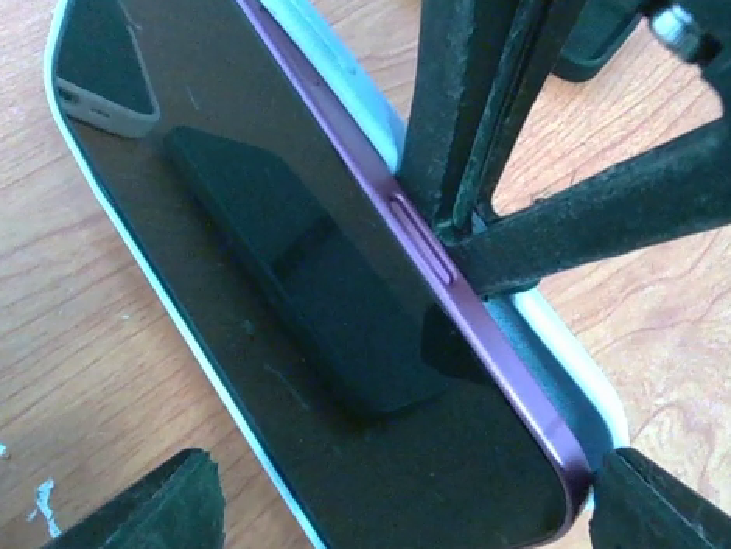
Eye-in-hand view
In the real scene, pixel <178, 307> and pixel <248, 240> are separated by 3.8 cm, point to point.
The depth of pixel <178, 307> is 15.2 cm.
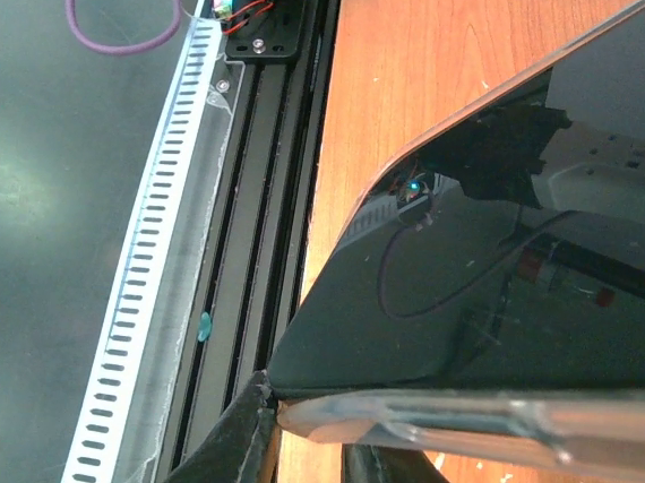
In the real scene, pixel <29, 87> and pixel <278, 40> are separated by 26.5 cm, point to point.
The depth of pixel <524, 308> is 6.6 cm.
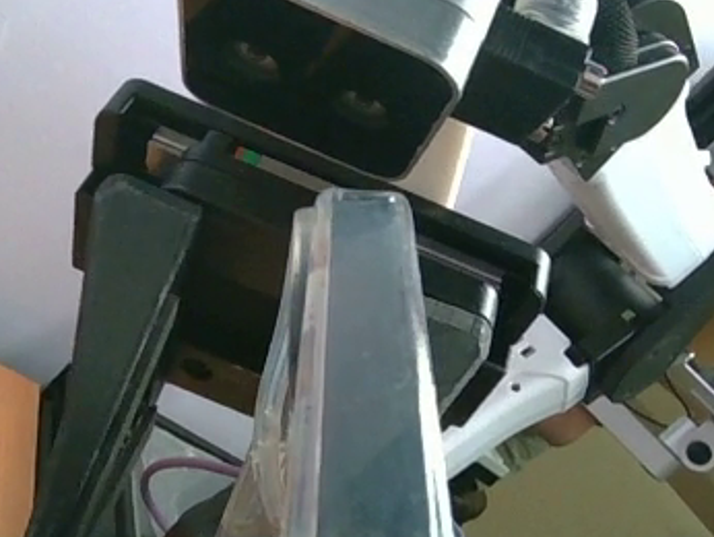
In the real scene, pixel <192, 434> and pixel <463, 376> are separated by 67.4 cm, point to point.
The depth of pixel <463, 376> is 15.7 cm.
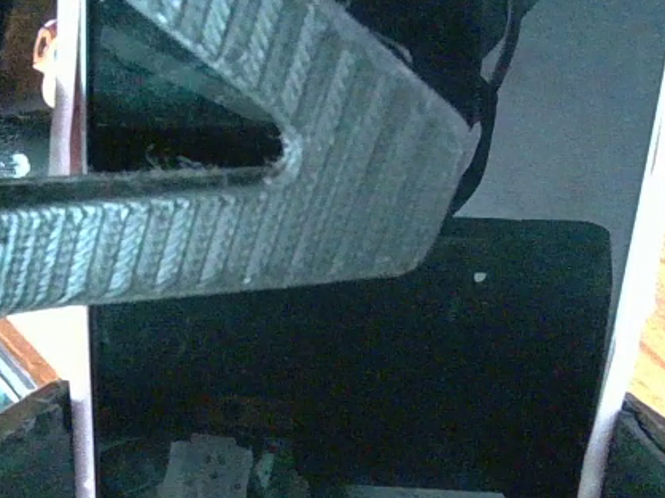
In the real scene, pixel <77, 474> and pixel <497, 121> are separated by 6.8 cm, point to point.
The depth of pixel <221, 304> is 8.3 cm.
